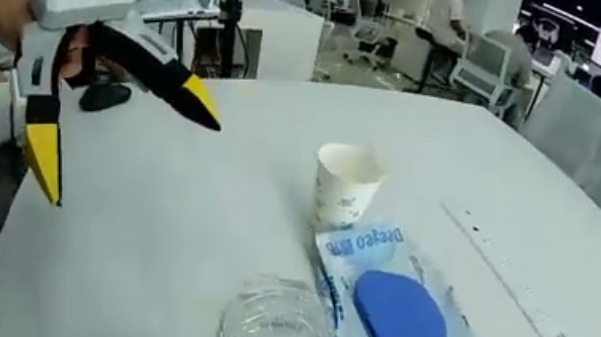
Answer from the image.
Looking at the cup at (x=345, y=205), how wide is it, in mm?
63 mm
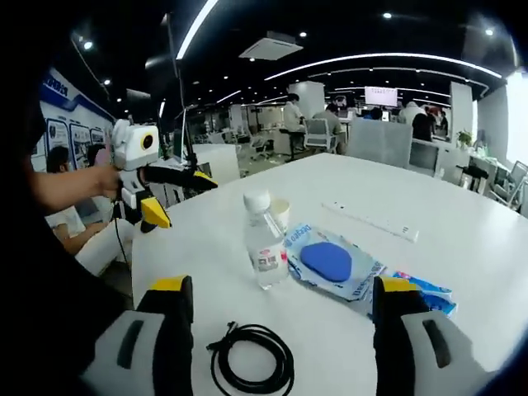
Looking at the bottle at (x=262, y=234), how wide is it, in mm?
51 mm
